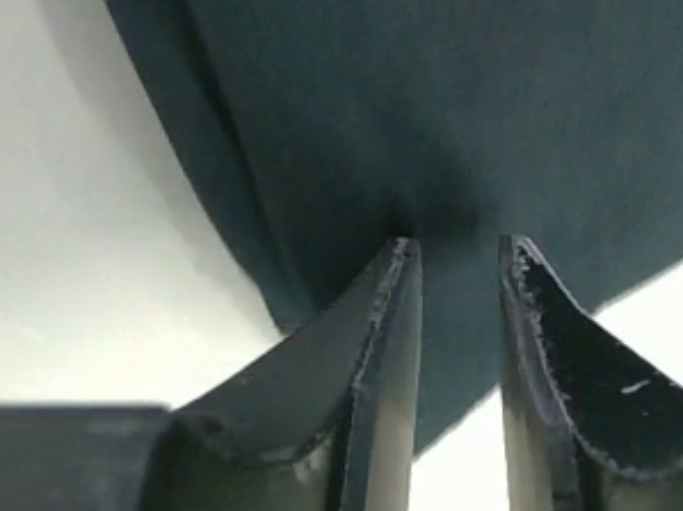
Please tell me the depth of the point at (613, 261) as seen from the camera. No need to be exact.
approximately 18cm
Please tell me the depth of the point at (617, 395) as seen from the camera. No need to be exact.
approximately 8cm
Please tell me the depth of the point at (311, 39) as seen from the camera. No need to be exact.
approximately 14cm
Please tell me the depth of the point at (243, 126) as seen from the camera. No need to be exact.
approximately 14cm
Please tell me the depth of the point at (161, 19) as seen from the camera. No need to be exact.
approximately 14cm
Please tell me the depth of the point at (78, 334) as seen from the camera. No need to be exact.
approximately 17cm
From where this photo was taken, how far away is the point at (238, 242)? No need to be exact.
approximately 16cm
